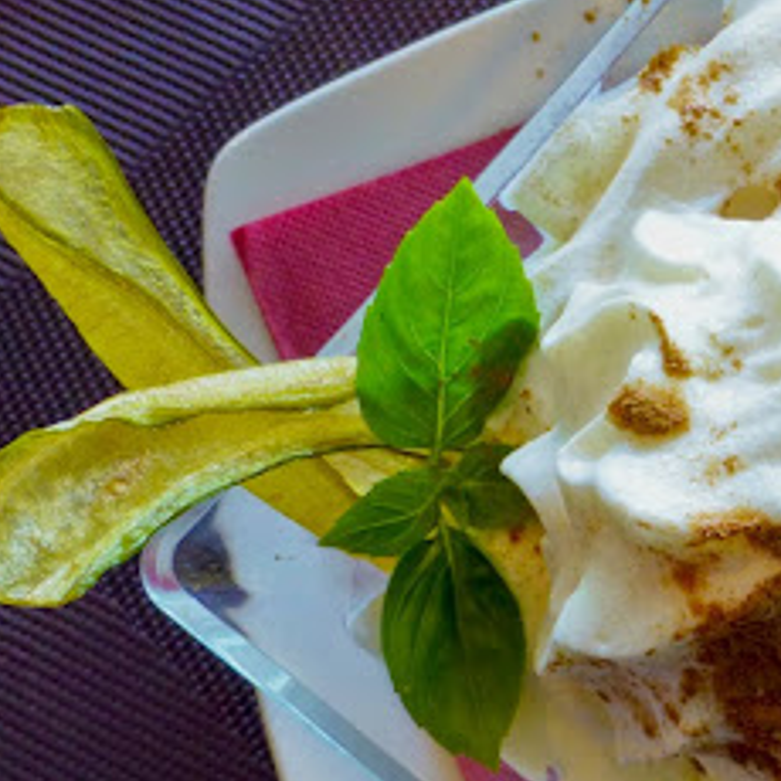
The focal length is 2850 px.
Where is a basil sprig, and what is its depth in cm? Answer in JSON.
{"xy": [456, 483], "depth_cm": 41.7}
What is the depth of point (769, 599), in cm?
39.4
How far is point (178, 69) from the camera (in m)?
0.55
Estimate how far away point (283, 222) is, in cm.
51.7
